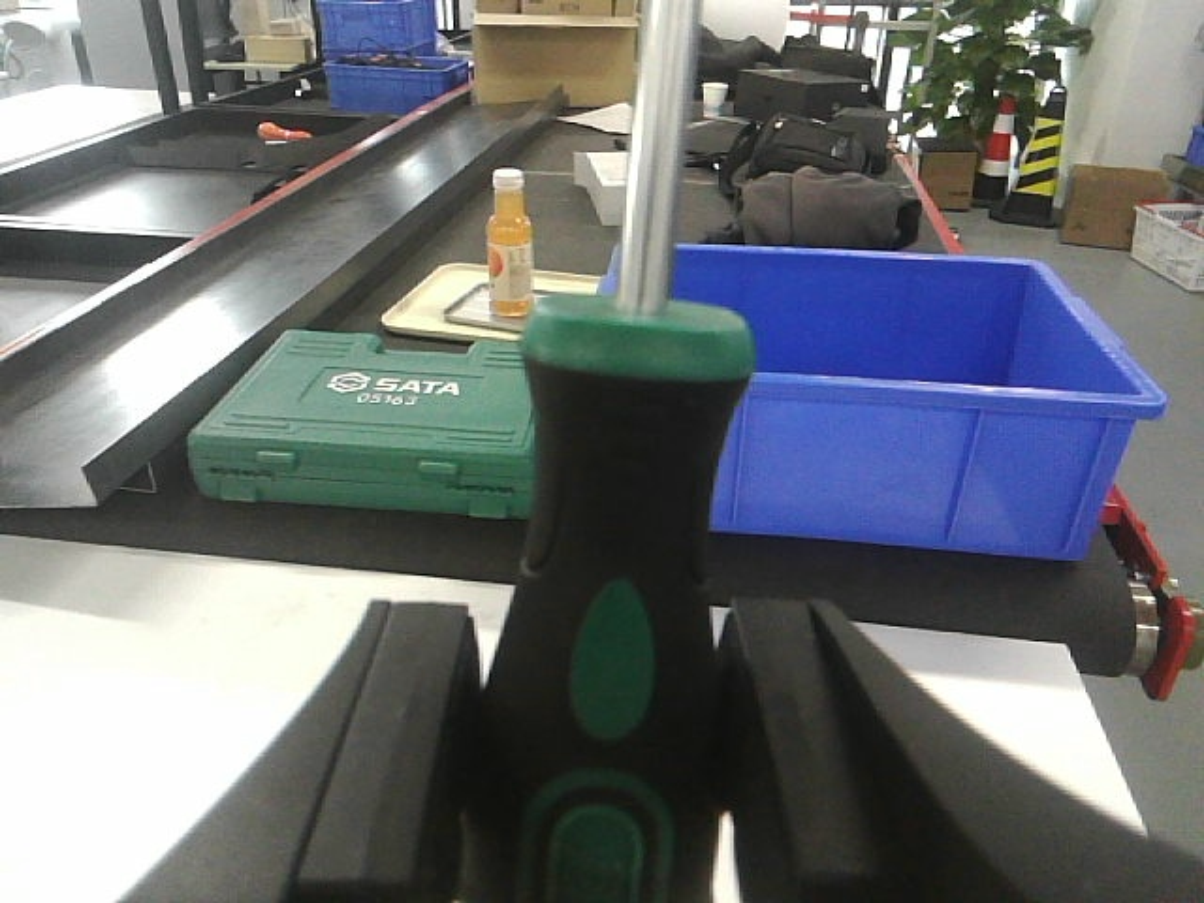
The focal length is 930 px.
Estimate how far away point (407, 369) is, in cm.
99.1
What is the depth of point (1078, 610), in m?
0.798
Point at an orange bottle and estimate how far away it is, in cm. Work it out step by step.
Location: (506, 243)
Endpoints: (506, 168), (513, 318)
Apparent size = √((513 - 506)² + (318 - 168)²) = 150 px
Physical size ≈ 20.1 cm
Distance from the camera = focal length · physical size / apparent size = 930 · 20.1 / 150 = 124.6 cm
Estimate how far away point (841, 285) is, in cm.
105.2
